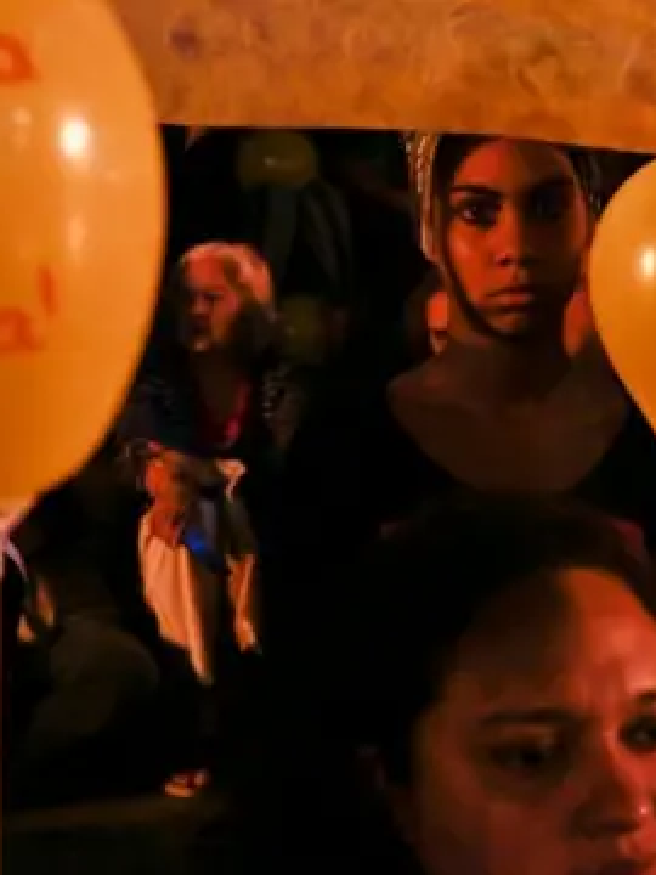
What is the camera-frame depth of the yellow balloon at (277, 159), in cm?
169.9
